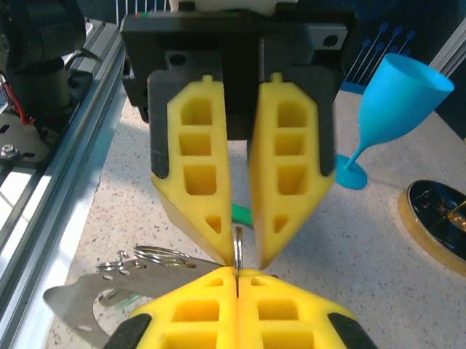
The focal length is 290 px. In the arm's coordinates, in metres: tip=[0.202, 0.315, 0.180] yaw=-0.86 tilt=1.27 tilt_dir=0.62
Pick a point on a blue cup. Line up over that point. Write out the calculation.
Blue cup: at (397, 101)
Where the gripper would land: below the image
Error right in the image ≈ 0.193 m
Error up in the image ≈ 0.241 m
Image right, in the arm's axes = (cos(yaw), sin(yaw)) = (cos(-0.86), sin(-0.86)) = (0.652, -0.758)
Image up, in the arm's axes = (-sin(yaw), cos(yaw)) = (0.758, 0.652)
Move = error right · image right + error up · image up = 0.193 · (0.652, -0.758) + 0.241 · (0.758, 0.652) = (0.309, 0.011) m
Target = tip + move = (0.202, 0.315) + (0.309, 0.011) = (0.511, 0.326) m
Distance to move = √(0.309² + 0.011²) = 0.309 m
Lined up already (within 0.02 m)? 0.309 ≥ 0.02, so no
